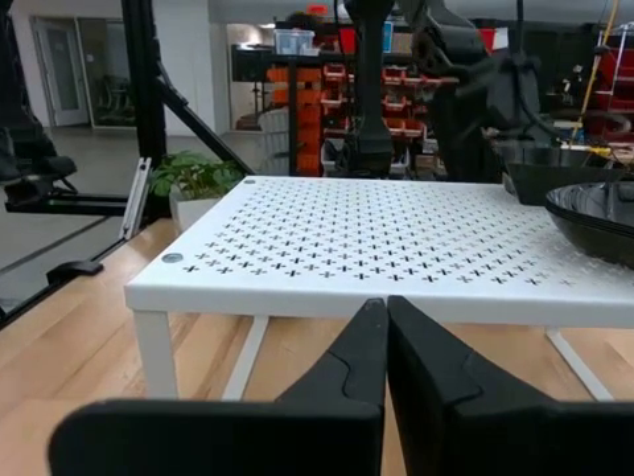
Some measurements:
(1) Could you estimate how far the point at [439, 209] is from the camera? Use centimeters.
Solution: I'd estimate 31.3 centimeters.
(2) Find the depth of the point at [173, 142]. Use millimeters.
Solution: Somewhere near 810 millimeters.
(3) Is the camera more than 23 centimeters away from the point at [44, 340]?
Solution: Yes.
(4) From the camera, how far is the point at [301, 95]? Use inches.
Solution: That's 103.4 inches.
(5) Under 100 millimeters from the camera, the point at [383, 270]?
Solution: No.
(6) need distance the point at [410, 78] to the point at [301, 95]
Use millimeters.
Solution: About 654 millimeters.
